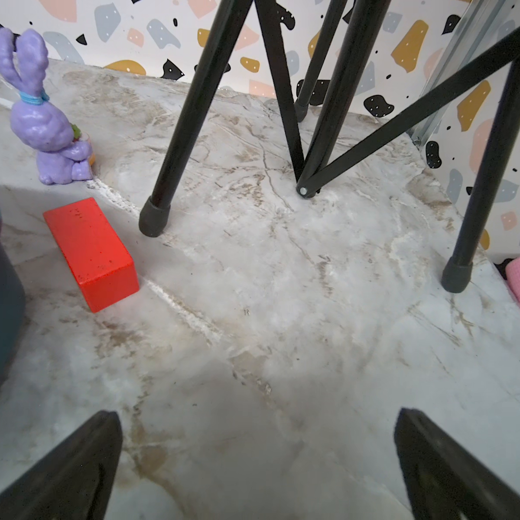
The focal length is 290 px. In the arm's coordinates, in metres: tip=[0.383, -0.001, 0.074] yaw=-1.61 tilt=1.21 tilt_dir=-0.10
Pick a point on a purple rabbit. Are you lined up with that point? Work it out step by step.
Purple rabbit: pixel (39, 123)
Where the gripper would land if lowered vertically: (240, 461)
Error right in the image ≈ -0.145 m
Error up in the image ≈ 0.158 m
Image right, in the arm's axes = (cos(yaw), sin(yaw)) = (cos(-1.61), sin(-1.61)) = (-0.039, -0.999)
Image up, in the arm's axes = (-sin(yaw), cos(yaw)) = (0.999, -0.039)
Move = error right · image right + error up · image up = -0.145 · (-0.039, -0.999) + 0.158 · (0.999, -0.039) = (0.163, 0.139) m
Goal = tip + move = (0.383, -0.001) + (0.163, 0.139) = (0.546, 0.138) m
Distance to move = √(0.163² + 0.139²) = 0.214 m
Lined up (within 0.02 m)? 0.214 ≥ 0.02, so no
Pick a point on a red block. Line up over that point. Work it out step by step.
Red block: pixel (97, 255)
Where the gripper would land if lowered vertically: (240, 461)
Error right in the image ≈ -0.087 m
Error up in the image ≈ 0.081 m
Image right, in the arm's axes = (cos(yaw), sin(yaw)) = (cos(-1.61), sin(-1.61)) = (-0.039, -0.999)
Image up, in the arm's axes = (-sin(yaw), cos(yaw)) = (0.999, -0.039)
Move = error right · image right + error up · image up = -0.087 · (-0.039, -0.999) + 0.081 · (0.999, -0.039) = (0.084, 0.084) m
Goal = tip + move = (0.383, -0.001) + (0.084, 0.084) = (0.467, 0.083) m
Distance to move = √(0.084² + 0.084²) = 0.119 m
Lined up before the move (within 0.02 m)? 0.119 ≥ 0.02, so no
